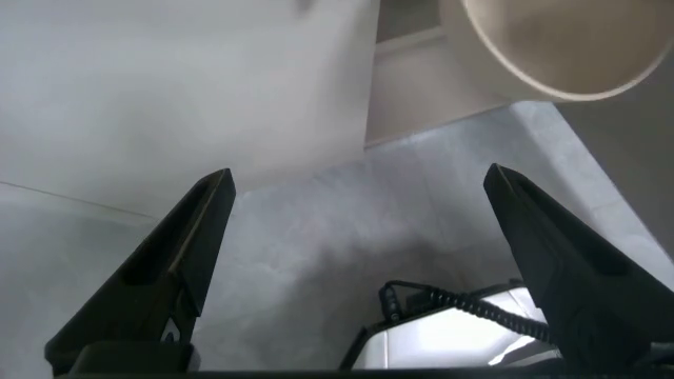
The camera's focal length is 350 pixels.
which one closer to camera, the spot at pixel 116,177 or the spot at pixel 155,23?
Answer:
the spot at pixel 155,23
In the actual world, the spot at pixel 50,197 is how far from the spot at pixel 116,177?
Answer:
7.7 cm
Estimate depth: the spot at pixel 293,208.
Answer:
74.4 cm
How far away from the viewer does the spot at pixel 46,24 sit?
Answer:
20.2 cm
How far from the camera would you say the spot at pixel 50,197 is?
Answer:
40.1 cm
